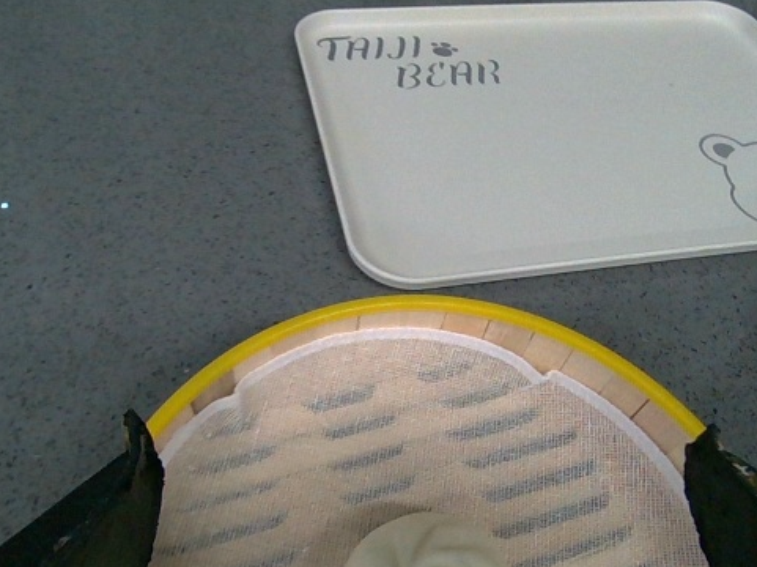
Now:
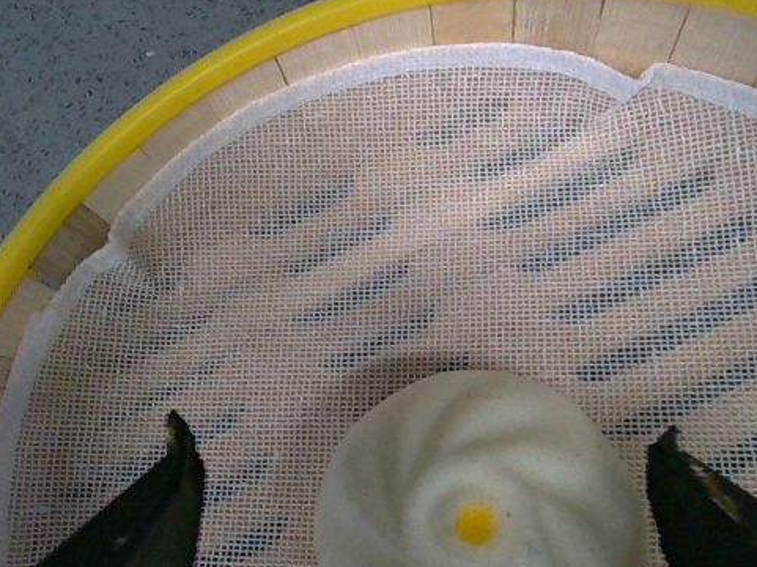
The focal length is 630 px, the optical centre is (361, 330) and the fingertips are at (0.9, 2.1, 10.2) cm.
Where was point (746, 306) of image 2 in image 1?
[586, 511]
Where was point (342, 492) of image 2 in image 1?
[369, 566]
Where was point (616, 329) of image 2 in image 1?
[516, 510]
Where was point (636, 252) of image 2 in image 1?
[532, 468]
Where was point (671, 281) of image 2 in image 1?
[548, 489]
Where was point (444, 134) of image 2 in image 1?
[434, 376]
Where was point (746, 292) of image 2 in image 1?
[587, 503]
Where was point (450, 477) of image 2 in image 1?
[435, 560]
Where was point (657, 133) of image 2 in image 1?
[549, 405]
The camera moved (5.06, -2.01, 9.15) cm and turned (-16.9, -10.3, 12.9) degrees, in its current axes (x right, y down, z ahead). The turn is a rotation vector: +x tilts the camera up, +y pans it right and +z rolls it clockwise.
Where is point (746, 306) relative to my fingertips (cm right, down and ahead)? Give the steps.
In image 1: (586, 511)
Lens distortion: small
With the camera's turn undone = (586, 511) rotated by (16.9, 10.3, -12.9) degrees = (731, 258)
Shift in y = 258 - 306 = -48 px
Pixels from centre = 258 - 330 = -72 px
Depth = (focal length * move down - pixels from centre * move ahead) / shift = (630 * (-2.01) - (-72) * 9.15) / (-48) = (-1266.3 - (-658.8)) / (-48) = -607.5 / (-48) = 12.7 cm
Right of the camera = (x - centre x) * depth / focal length = (746 - 361) * 12.7 / 630 = 7.8 cm
Down from the camera = (y - centre y) * depth / focal length = (306 - 330) * 12.7 / 630 = -0.5 cm
From the fingertips = (right, down, depth) - fingertips = (7.8, -0.5, 12.7) - (0.9, 2.1, 10.2) = (6.9, -2.6, 2.5) cm
Between the fingers? no
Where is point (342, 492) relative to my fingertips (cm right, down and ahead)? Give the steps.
In image 1: (369, 566)
Lens distortion: small
With the camera's turn undone = (369, 566) rotated by (16.9, 10.3, -12.9) degrees = (510, 354)
Shift in x = 510 - 342 = 168 px
Pixels from centre = 510 - 361 = 149 px
Depth = (focal length * move right - pixels from centre * move ahead) / shift = (630 * 5.06 - 149 * 9.15) / 168 = (3187.8 - 1363.35) / 168 = 1824.45 / 168 = 10.9 cm
Right of the camera = (x - centre x) * depth / focal length = (342 - 361) * 10.9 / 630 = -0.3 cm
Down from the camera = (y - centre y) * depth / focal length = (492 - 330) * 10.9 / 630 = 2.8 cm
From the fingertips = (right, down, depth) - fingertips = (-0.3, 2.8, 10.9) - (0.9, 2.1, 10.2) = (-1.2, 0.7, 0.7) cm
Between the fingers? yes
